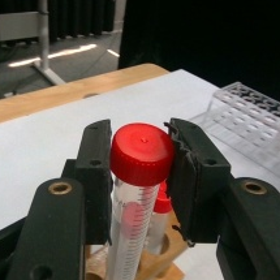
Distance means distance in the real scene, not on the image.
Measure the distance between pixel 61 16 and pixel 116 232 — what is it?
2.46 m

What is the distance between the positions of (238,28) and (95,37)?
1.75m

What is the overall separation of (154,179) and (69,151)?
0.32m

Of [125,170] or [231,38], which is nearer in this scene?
[125,170]

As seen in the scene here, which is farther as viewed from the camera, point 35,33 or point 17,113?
point 35,33

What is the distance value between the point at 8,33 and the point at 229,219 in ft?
6.10

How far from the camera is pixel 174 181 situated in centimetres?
9.4

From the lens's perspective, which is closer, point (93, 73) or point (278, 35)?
point (278, 35)

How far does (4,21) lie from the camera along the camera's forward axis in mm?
1550

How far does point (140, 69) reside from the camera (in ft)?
2.31

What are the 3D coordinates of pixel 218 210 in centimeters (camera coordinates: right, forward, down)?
(2.1, 7.9, 1.9)

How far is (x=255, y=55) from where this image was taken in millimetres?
1098

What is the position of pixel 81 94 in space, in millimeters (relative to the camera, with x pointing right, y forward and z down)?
(-119, 560, -92)

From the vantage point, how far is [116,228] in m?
0.11

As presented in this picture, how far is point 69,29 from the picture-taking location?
2371 millimetres

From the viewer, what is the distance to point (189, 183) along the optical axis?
7.9 centimetres

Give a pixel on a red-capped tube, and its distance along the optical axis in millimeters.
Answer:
(133, 193), 95 millimeters

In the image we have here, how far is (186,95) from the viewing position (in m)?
0.59
